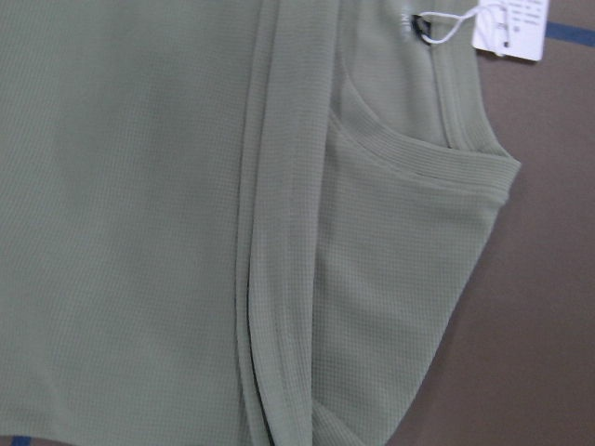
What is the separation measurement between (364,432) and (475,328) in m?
0.081

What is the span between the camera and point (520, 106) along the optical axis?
0.804ft

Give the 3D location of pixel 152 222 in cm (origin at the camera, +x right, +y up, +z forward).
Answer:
(-8.4, -0.1, 24.5)

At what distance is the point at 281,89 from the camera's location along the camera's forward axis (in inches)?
9.93

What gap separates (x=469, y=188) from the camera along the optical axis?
0.240 meters

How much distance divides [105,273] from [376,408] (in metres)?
0.166

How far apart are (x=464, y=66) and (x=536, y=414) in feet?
0.641

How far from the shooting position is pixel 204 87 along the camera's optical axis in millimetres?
255

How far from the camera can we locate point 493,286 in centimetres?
23.4

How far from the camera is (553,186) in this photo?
23.9cm

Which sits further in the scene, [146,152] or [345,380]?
[146,152]

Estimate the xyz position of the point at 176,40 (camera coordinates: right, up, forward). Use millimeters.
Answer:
(-74, 109, 259)

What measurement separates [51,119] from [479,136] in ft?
0.821

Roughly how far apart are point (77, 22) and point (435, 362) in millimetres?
290

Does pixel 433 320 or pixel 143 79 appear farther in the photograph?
pixel 143 79

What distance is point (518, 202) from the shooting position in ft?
0.785

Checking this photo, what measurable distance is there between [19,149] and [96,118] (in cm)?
4.8

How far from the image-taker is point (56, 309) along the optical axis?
24.0 cm

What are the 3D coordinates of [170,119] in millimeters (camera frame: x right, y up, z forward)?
(-75, 60, 253)

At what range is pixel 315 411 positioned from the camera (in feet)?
0.753
